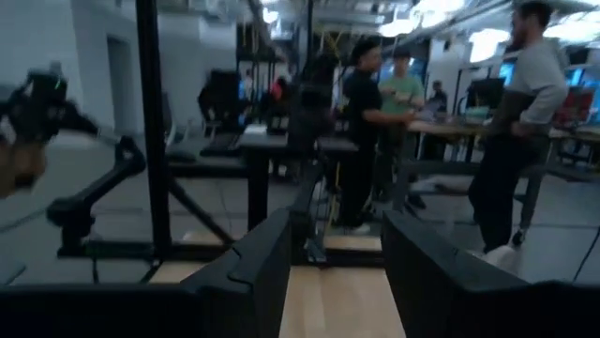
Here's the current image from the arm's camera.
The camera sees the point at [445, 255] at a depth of 0.07 meters.
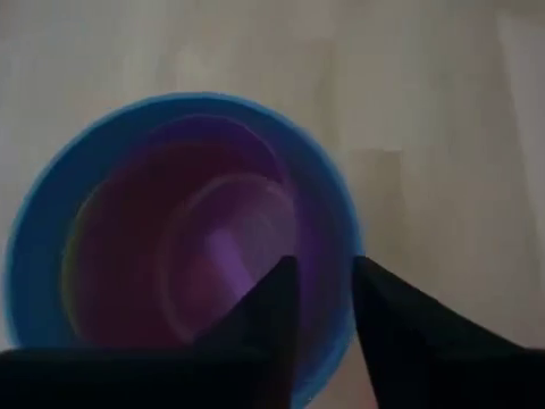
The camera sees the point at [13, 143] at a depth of 0.31 meters.
